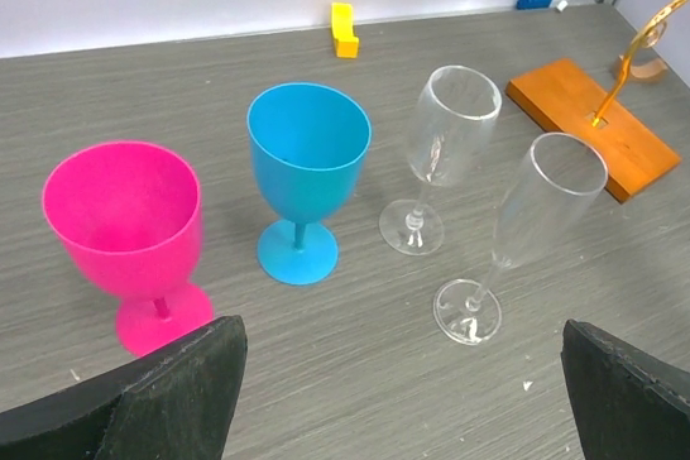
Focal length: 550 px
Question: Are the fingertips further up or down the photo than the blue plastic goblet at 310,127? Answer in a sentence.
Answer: In the photo, the fingertips appear further down.

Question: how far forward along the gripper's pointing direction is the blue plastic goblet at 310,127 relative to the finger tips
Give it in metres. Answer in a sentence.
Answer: Looking down the gripper's axis, the fingertips are behind the blue plastic goblet at 310,127 by 0.268m.

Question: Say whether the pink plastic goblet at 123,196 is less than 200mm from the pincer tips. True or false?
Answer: false

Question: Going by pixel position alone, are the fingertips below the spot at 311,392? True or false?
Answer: False.

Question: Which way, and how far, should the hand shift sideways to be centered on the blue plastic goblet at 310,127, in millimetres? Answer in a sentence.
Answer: The horizontal offset in the image from the tool tip to the blue plastic goblet at 310,127 is 74mm left.

